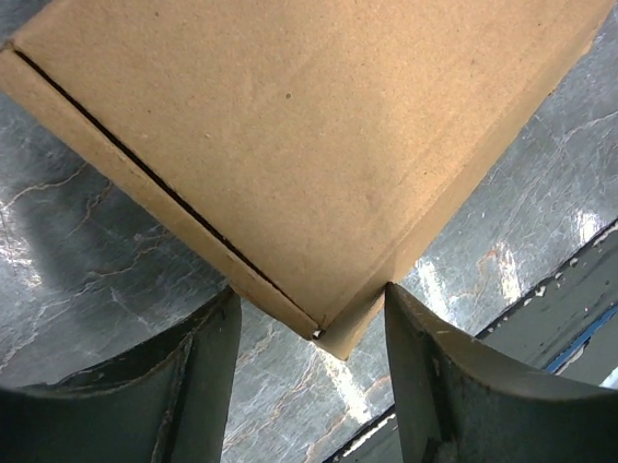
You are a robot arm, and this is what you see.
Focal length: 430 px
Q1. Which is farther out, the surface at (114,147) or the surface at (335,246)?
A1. the surface at (335,246)

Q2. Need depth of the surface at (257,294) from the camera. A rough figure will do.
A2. 11 cm

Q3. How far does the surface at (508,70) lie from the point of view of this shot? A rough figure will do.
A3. 12 cm

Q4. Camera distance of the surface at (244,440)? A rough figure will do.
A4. 17 cm

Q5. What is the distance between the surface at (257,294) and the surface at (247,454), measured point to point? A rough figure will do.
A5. 10 cm

